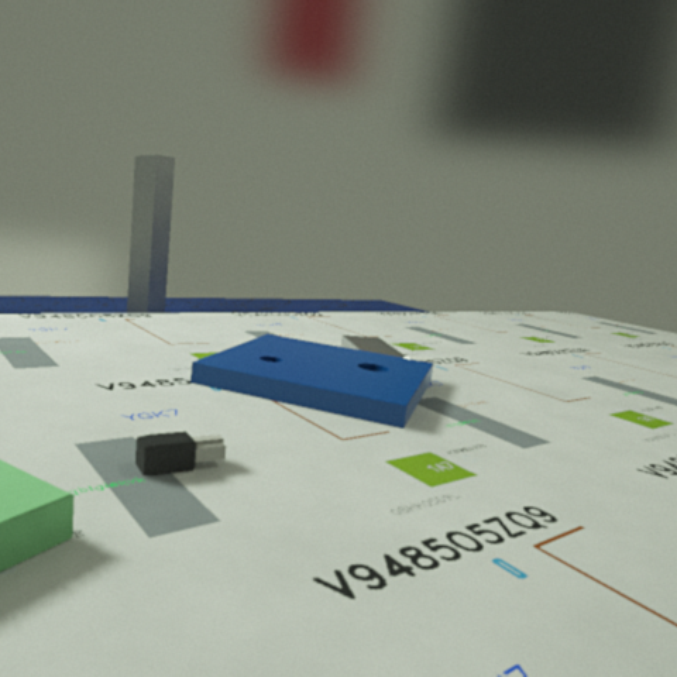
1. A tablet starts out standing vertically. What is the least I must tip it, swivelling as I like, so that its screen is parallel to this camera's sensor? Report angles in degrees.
11 degrees
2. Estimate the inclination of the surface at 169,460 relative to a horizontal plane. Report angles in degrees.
90 degrees
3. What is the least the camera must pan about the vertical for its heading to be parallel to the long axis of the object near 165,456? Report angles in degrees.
56 degrees
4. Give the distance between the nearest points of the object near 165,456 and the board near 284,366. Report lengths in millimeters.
99 mm
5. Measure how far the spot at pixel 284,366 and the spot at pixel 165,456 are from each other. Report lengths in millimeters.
164 mm
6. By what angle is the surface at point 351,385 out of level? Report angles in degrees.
0 degrees
